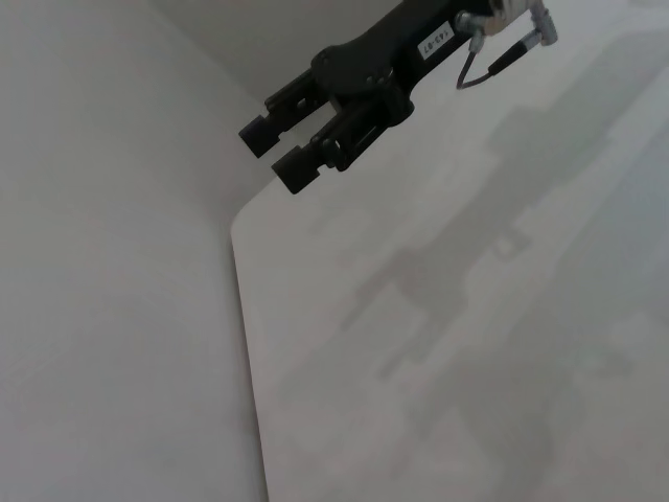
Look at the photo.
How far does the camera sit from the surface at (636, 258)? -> 34.6 centimeters.
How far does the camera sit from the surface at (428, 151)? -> 51.8 centimeters.
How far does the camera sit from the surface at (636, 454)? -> 29.9 centimeters.
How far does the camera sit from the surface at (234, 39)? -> 102.0 centimeters.
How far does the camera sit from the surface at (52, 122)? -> 57.7 centimeters.
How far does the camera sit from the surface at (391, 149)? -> 55.8 centimeters.
